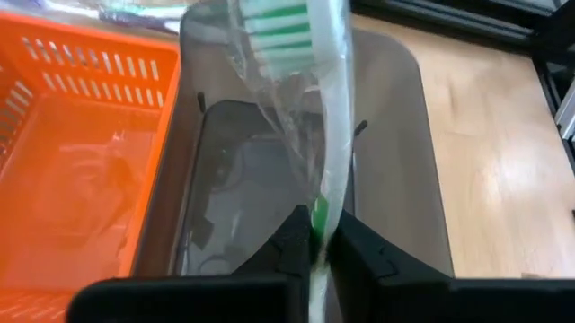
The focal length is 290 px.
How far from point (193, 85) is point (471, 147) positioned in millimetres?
244

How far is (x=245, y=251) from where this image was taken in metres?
0.187

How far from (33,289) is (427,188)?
218 mm

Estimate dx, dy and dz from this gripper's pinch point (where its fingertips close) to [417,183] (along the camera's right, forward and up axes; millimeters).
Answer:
(60, 50, 9)

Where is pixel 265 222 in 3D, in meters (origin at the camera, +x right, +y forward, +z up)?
(-0.016, 0.197, -0.040)

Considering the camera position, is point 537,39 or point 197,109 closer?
point 197,109

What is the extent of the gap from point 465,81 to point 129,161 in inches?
12.61

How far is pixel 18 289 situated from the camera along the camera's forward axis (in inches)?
6.12

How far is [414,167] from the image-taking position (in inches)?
6.47

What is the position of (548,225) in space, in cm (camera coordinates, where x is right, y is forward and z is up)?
(22.2, 24.7, -5.3)

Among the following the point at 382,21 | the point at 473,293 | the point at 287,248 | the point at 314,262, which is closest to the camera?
the point at 473,293

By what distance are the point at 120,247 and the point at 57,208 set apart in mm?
45

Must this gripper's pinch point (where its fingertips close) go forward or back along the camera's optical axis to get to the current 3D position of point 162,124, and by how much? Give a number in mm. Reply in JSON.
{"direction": "forward", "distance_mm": 41}

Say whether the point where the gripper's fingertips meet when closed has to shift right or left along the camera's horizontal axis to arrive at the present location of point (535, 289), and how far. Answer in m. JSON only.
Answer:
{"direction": "right", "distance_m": 0.020}

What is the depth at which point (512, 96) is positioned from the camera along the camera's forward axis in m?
0.306

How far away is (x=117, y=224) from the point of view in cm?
17.7

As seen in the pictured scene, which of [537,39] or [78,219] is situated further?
[537,39]

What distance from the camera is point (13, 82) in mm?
177

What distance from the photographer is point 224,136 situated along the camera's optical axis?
214 millimetres

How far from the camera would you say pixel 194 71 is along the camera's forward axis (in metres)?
0.178

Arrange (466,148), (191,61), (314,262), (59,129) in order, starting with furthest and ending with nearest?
(466,148) > (59,129) > (191,61) > (314,262)

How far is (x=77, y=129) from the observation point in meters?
0.194

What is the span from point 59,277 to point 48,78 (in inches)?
4.93

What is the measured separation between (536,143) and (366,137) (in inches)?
7.67

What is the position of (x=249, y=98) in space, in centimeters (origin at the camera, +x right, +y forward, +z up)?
(-3.1, 22.2, 5.1)

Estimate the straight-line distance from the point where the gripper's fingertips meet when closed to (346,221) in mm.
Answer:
22
